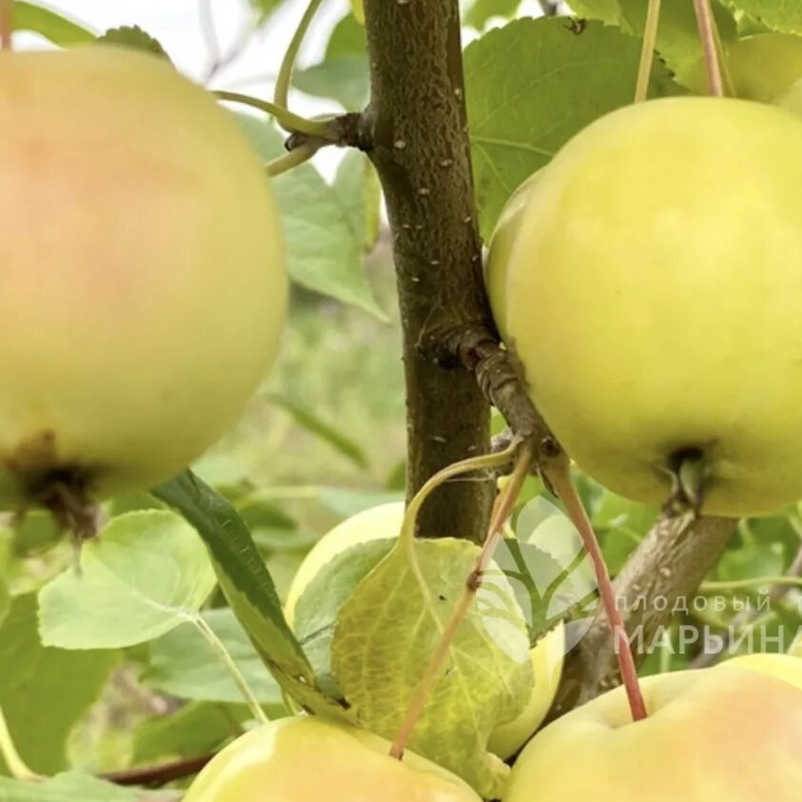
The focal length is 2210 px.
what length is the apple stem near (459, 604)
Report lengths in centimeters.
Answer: 4.0 centimetres.
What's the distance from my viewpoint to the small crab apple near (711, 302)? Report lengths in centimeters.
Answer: 22.0 centimetres.
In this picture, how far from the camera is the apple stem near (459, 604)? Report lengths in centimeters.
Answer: 26.7 centimetres.
